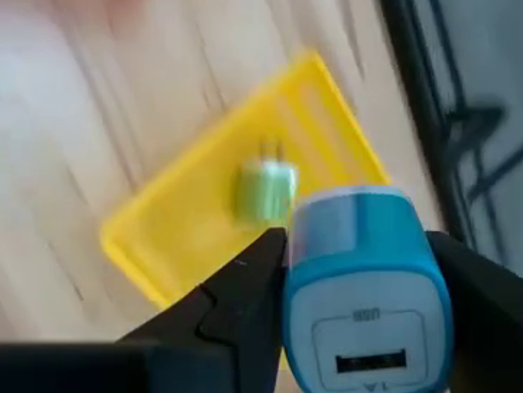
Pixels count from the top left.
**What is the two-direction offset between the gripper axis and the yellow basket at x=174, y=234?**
0.088 m left, 0.071 m down

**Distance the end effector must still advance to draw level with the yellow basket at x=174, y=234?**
0.138 m

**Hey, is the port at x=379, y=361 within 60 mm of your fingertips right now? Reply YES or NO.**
YES

